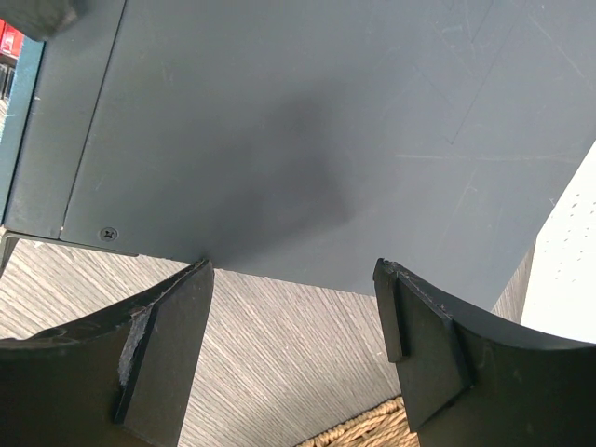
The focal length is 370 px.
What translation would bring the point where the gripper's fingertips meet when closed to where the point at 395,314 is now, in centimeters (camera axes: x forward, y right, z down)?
(-2.4, 3.6, 1.3)

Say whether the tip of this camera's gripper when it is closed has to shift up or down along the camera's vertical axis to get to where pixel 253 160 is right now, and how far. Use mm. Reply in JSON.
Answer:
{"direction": "up", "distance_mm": 42}

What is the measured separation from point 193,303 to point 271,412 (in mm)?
187

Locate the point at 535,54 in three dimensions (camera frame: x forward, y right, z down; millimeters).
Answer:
(182, 119, -85)

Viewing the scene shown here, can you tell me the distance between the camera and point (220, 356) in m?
0.23

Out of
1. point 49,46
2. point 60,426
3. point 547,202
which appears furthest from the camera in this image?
point 547,202

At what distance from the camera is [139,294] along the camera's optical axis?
102mm

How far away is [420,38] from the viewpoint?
150 millimetres

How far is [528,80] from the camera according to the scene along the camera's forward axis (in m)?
0.19

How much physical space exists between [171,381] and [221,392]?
0.504 feet

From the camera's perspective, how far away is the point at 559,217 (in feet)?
1.01

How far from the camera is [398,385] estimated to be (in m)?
0.33

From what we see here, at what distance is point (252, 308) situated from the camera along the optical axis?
0.737 feet

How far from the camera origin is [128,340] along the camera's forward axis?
7.9cm

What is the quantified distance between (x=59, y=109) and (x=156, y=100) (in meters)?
0.03

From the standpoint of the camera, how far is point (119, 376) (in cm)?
7.5

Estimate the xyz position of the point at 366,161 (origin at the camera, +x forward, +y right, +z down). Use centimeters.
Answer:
(16.3, 3.0, -2.7)

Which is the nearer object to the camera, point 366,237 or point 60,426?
point 60,426

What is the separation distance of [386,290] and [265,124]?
0.254 feet

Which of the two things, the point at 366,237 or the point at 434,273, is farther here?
the point at 434,273

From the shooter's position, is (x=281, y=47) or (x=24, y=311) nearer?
(x=281, y=47)

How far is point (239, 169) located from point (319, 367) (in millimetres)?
191

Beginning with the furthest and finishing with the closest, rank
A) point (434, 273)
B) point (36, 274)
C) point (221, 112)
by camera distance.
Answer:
1. point (434, 273)
2. point (36, 274)
3. point (221, 112)

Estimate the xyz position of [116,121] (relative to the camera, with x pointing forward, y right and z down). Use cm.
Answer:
(11.5, -5.8, -3.2)

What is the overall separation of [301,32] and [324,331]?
0.20 m

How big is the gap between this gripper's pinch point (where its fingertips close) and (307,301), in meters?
0.10

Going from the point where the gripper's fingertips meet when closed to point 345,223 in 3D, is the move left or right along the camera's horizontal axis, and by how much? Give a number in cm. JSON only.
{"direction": "right", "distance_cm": 2.4}
